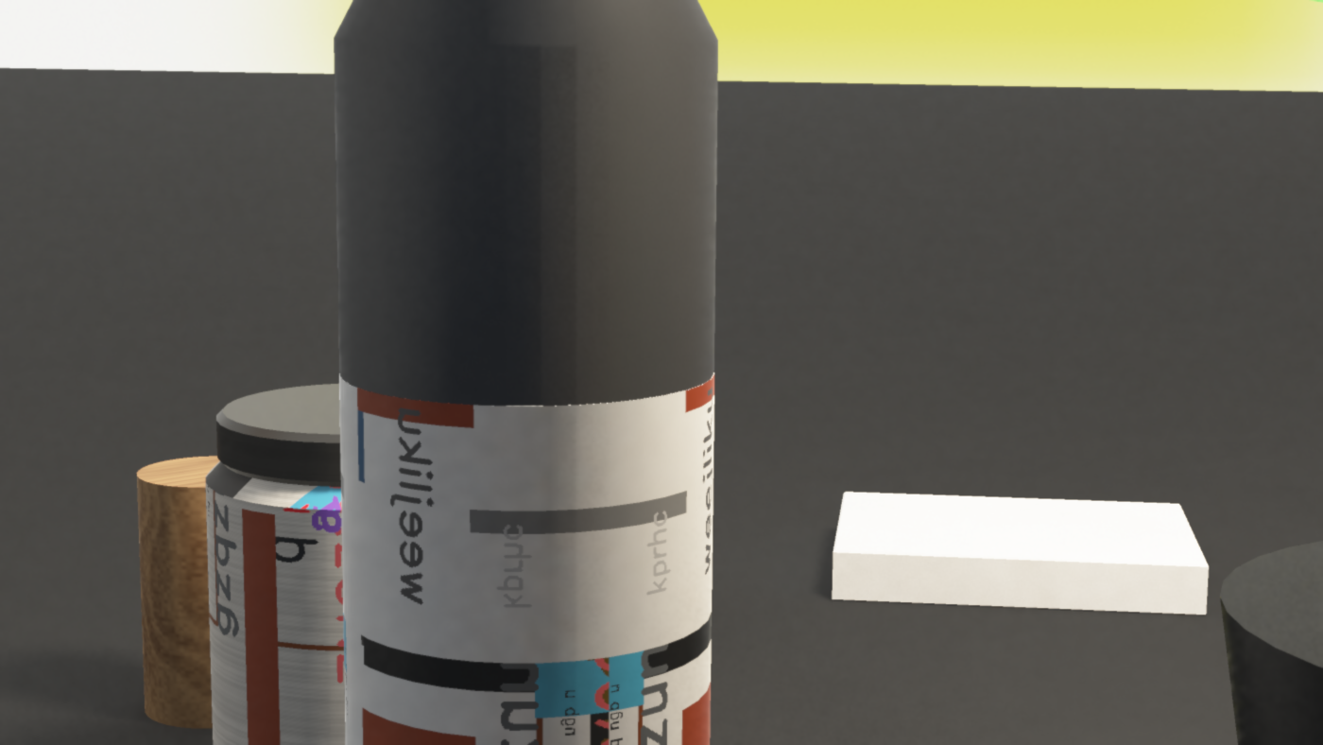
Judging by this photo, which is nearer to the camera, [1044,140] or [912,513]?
[912,513]

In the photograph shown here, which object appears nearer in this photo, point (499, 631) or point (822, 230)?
point (499, 631)

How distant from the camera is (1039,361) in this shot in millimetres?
1452

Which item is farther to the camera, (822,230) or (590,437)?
(822,230)

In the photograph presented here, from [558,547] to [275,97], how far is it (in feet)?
13.162

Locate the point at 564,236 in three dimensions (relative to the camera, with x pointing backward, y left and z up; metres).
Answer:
(-0.476, 0.021, 0.029)

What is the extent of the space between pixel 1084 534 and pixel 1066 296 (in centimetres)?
85.5

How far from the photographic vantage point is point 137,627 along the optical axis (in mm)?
849

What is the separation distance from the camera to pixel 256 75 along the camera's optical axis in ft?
17.490

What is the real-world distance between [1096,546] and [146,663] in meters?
0.382

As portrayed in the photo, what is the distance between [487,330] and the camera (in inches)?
18.83

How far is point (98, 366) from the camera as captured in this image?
1405 millimetres

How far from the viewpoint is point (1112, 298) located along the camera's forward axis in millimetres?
1741

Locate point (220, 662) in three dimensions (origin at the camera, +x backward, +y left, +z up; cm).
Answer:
(-63.8, 12.7, -8.3)

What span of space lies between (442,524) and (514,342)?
44mm

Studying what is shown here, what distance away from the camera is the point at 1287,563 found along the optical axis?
479 millimetres

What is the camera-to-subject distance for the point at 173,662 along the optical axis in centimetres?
73.4
